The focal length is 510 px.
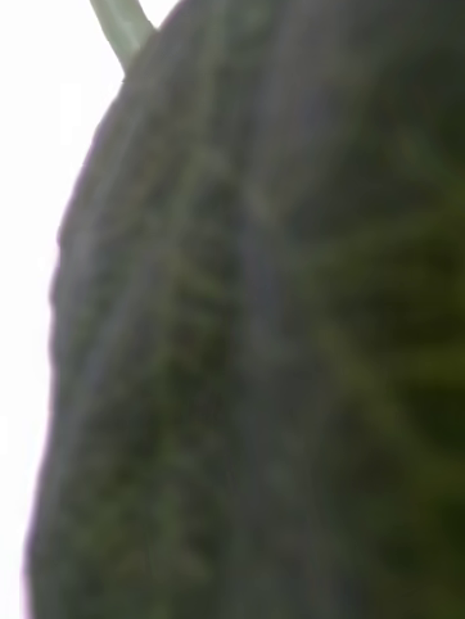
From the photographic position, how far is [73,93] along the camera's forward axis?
0.632 ft

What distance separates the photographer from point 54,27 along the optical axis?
0.191 m

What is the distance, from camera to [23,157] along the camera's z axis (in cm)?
18.8

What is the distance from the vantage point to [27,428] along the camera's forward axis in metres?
0.187

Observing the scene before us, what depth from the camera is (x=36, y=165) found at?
0.621 ft

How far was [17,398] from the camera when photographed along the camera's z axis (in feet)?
0.613

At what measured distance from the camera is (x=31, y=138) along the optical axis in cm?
18.9

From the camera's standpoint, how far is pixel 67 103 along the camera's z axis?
19.2cm

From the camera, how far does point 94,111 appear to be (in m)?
0.194
